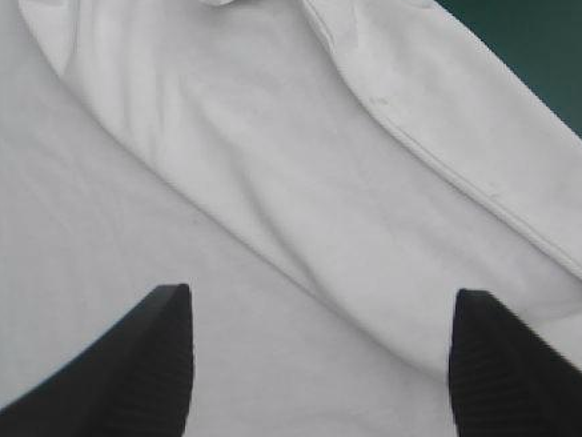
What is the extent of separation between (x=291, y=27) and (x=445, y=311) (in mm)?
173

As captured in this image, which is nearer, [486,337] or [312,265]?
[486,337]

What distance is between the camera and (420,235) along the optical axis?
325 millimetres

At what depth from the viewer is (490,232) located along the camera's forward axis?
315 mm

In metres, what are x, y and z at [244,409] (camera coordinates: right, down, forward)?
(-0.023, 0.095, 0.342)

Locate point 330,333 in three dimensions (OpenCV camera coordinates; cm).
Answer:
(2.0, 5.7, 33.4)

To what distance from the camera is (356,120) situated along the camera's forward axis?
34.3 centimetres

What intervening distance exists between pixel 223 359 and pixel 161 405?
0.815ft

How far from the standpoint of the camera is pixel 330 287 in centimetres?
33.4

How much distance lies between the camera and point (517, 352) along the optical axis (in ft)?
0.310

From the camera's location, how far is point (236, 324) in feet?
1.146

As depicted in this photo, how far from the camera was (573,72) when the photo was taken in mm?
314

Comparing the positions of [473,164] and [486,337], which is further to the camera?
[473,164]

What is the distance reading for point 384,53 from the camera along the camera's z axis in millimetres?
343

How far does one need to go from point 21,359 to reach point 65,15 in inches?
8.05

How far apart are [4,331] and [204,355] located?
0.125 metres

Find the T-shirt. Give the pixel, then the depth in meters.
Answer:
[224,207], 0.355 meters
